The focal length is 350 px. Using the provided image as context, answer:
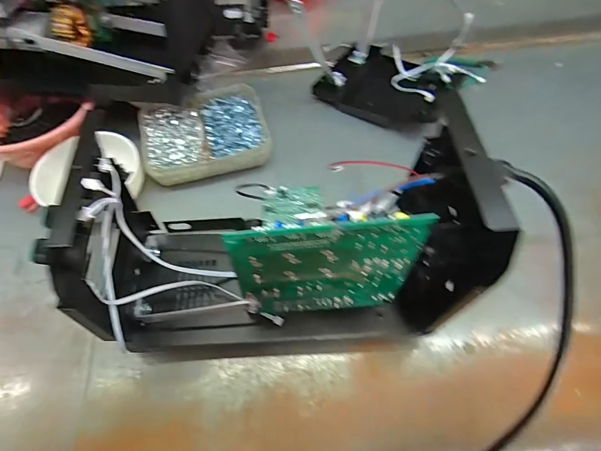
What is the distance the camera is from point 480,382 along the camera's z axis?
0.384m

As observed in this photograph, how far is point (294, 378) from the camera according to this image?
373 millimetres

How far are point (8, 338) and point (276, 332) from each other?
315 mm

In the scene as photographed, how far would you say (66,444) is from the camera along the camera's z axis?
1.102 feet

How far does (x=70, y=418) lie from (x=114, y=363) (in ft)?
0.212

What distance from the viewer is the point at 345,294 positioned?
1.178 feet

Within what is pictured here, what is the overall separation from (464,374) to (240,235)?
294 mm

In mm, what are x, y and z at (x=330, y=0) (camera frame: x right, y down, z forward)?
(60, -472, 763)

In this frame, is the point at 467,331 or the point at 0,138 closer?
the point at 467,331

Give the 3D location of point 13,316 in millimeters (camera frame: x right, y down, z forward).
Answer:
(-346, 109, 399)

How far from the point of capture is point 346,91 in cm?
59.8

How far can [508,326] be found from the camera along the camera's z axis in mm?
403

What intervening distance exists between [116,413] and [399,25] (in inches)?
29.71

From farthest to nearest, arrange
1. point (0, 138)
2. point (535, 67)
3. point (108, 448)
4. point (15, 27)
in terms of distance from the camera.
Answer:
point (535, 67)
point (0, 138)
point (15, 27)
point (108, 448)

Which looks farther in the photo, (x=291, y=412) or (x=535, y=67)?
(x=535, y=67)

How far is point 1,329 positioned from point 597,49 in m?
0.987

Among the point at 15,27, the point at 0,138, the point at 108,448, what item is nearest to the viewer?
the point at 108,448

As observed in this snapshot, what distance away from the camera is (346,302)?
37.2cm

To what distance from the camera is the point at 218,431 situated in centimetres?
34.8

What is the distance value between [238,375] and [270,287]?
0.380 feet

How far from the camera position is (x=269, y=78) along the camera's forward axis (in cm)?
64.8

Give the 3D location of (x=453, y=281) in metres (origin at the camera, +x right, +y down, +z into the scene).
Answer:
(0.138, 0.052, 0.336)

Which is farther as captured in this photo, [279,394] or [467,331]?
[467,331]
